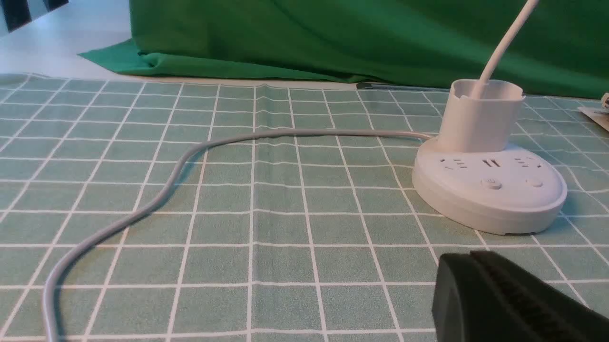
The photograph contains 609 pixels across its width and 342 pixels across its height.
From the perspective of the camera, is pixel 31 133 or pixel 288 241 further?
pixel 31 133

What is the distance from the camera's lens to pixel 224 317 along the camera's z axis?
27.8cm

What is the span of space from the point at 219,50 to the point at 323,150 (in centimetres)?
27.0

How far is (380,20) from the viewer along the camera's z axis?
593mm

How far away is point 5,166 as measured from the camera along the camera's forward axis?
39.7 cm

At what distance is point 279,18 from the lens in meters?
0.602

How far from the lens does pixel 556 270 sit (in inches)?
13.30

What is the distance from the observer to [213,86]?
1.914ft

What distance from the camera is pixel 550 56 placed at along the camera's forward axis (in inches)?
24.54

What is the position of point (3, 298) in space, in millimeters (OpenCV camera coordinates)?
(-197, 79, 279)

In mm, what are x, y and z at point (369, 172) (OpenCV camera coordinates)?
(64, -4, 434)

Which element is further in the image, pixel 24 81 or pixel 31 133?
pixel 24 81

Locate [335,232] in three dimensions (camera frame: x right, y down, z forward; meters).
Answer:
(0.024, 0.047, 0.355)

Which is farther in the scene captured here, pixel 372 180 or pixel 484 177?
pixel 372 180

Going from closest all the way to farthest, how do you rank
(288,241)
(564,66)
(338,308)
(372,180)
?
(338,308)
(288,241)
(372,180)
(564,66)

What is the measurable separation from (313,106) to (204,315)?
0.337 m

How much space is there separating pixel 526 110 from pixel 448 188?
0.955ft

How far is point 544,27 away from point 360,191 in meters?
0.406

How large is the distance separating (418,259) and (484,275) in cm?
24.2

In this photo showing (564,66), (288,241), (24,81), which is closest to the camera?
(288,241)

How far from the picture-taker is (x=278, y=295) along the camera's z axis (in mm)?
296

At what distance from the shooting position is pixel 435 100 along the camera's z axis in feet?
1.952

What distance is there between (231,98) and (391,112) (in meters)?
0.207
